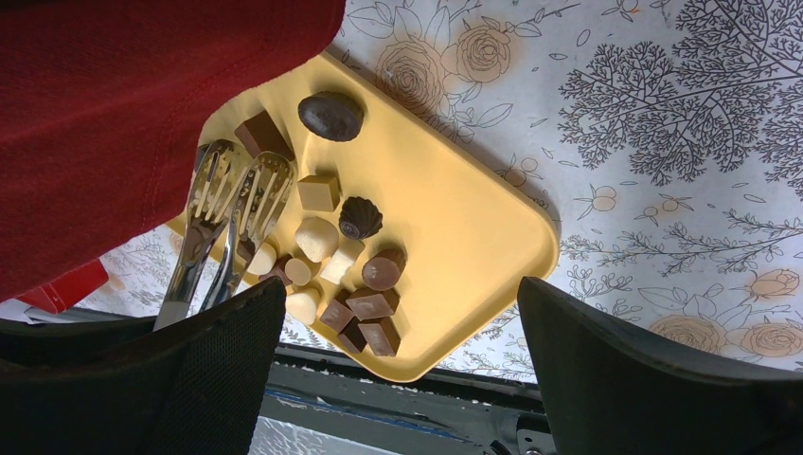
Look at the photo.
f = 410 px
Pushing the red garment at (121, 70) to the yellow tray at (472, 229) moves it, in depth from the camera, farther
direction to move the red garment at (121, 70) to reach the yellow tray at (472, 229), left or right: right
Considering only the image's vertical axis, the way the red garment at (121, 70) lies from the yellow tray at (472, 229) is up.
